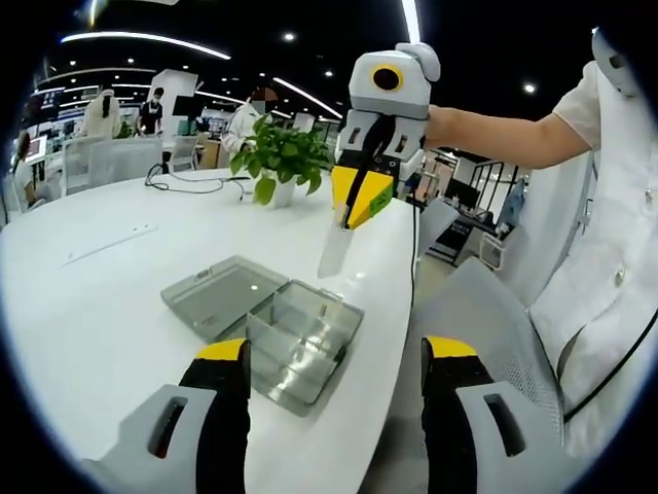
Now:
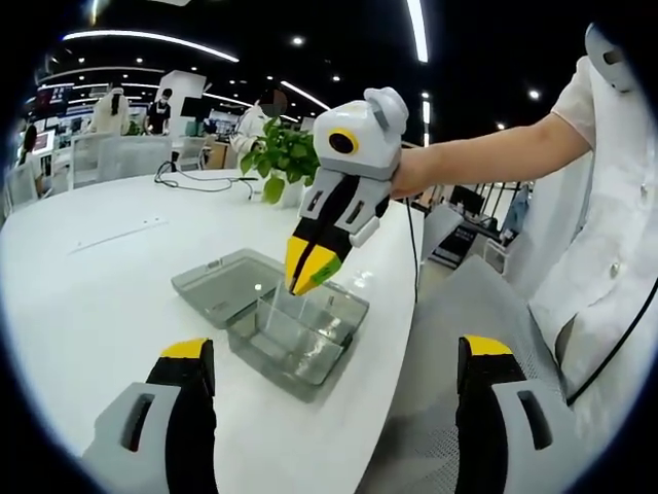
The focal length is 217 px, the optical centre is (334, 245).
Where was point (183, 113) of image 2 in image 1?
[175, 112]
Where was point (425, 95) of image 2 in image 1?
hidden
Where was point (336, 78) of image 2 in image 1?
[329, 73]
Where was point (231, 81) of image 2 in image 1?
[223, 79]
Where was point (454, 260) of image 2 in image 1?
[451, 255]
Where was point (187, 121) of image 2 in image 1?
[179, 121]
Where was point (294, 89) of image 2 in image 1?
[286, 84]
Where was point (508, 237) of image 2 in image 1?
[504, 231]
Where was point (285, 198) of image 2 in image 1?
[276, 198]
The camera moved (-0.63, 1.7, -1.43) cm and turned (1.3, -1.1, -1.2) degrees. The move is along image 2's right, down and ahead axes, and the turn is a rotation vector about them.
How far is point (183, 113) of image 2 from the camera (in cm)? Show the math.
Same point in image 1: (175, 112)
Lens distortion: too large to triangulate
Estimated depth ≈ 237.8 cm
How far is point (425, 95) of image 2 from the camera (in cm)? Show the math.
Same point in image 1: hidden, so can't triangulate
Estimated depth ≈ 318.0 cm
